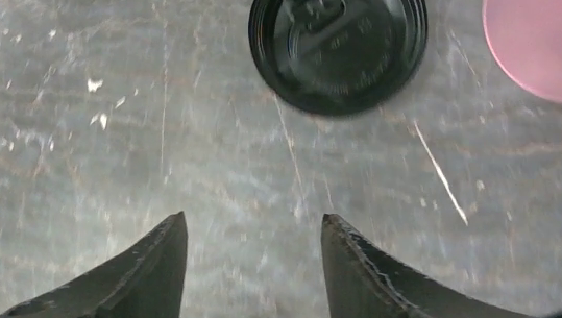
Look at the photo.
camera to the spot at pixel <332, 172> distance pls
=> 285 mm
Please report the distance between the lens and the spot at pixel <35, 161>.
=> 306 mm
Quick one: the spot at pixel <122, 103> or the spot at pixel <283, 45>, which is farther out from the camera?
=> the spot at pixel <122, 103>
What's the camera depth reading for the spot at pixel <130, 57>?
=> 296 mm
